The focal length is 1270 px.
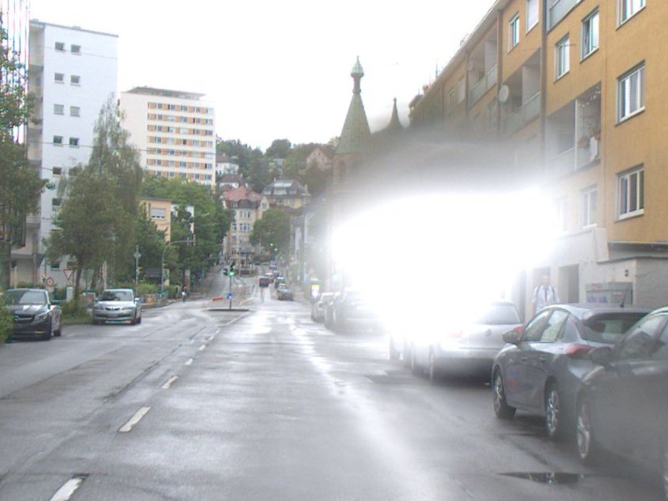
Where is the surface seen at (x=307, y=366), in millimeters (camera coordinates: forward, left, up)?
(23379, 487, -2048)

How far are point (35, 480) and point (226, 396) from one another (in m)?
7.49

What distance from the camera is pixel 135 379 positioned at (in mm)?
19306

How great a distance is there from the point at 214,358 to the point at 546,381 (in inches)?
455

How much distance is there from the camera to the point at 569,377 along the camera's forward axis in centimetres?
1347

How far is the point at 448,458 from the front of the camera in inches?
450

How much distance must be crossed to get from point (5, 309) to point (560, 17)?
24.7 metres

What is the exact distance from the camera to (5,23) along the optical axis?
32469mm

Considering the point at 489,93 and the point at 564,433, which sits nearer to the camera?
the point at 564,433

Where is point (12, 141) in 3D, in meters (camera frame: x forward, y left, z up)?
(32.43, 8.22, 2.64)

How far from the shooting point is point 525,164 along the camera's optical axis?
176 feet

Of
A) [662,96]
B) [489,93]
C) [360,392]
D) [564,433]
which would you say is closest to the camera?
[564,433]

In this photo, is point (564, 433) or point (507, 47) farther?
point (507, 47)

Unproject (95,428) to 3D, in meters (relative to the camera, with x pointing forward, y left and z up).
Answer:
(12.90, 2.43, -1.73)

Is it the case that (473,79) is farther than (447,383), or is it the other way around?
(473,79)

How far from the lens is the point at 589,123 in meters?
45.0

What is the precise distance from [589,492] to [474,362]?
11.6 metres

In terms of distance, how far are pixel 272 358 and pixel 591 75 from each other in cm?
2165

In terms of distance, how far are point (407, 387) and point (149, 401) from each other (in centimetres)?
486

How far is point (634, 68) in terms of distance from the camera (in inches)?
1496

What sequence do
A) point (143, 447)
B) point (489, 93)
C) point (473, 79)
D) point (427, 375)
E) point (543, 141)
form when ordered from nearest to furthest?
1. point (143, 447)
2. point (427, 375)
3. point (543, 141)
4. point (489, 93)
5. point (473, 79)

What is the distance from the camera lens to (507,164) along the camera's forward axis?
5735cm

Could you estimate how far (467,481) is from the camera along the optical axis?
1016 centimetres
